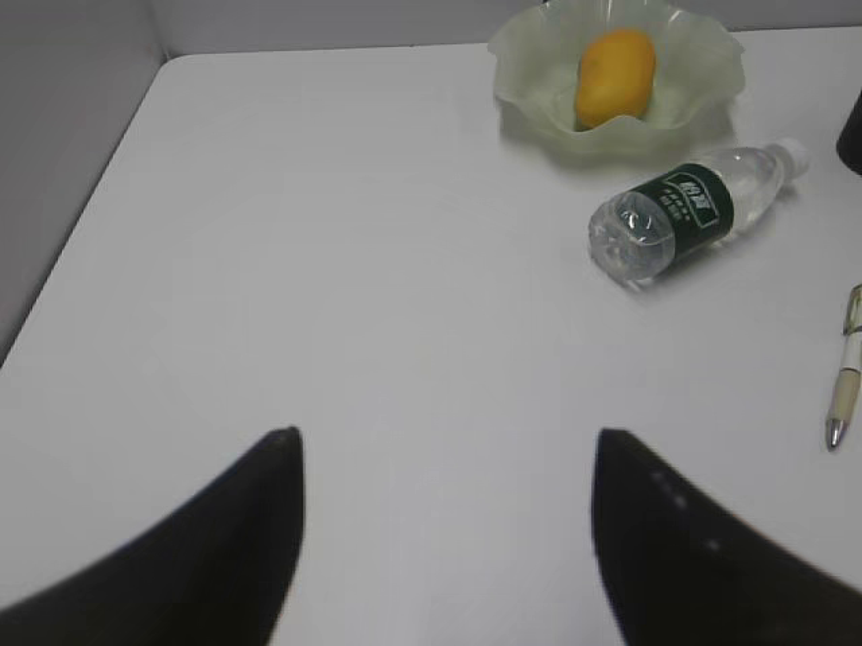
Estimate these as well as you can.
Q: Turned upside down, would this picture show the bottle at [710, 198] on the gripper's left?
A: yes
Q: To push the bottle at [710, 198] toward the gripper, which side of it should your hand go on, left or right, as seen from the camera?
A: right
